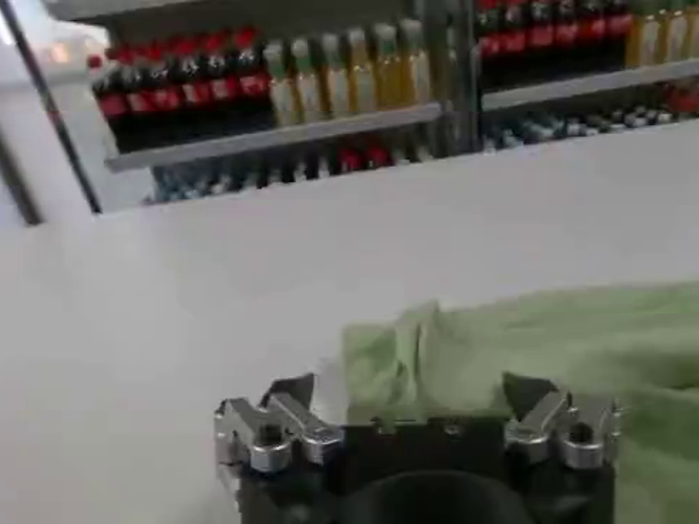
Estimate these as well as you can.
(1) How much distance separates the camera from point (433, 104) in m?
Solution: About 1.23m.
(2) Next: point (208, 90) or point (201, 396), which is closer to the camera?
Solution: Point (201, 396).
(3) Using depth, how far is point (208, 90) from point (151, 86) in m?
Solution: About 0.14m.
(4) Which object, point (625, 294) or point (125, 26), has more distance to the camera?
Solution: Point (125, 26).
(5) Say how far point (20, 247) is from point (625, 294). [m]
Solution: About 0.61m.
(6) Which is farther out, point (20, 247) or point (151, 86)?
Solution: Point (151, 86).
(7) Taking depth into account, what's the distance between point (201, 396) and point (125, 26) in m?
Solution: About 1.48m.
